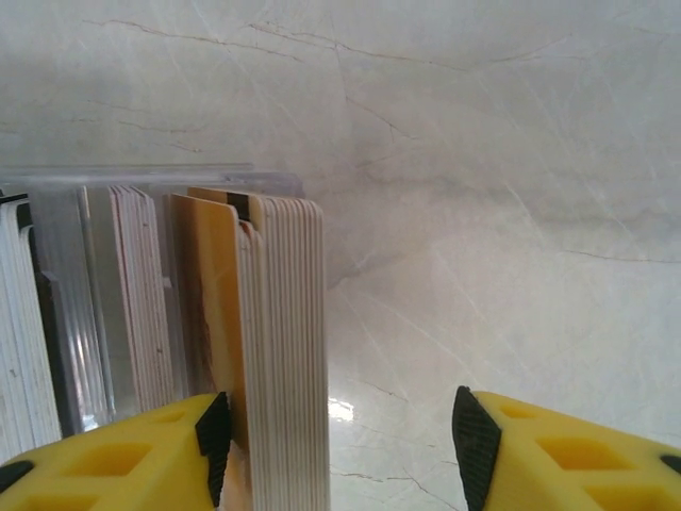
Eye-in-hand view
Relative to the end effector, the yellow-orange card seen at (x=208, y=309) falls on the left.
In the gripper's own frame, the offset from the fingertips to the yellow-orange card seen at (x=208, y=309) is 29 mm to the left, 22 mm up and 8 mm forward.
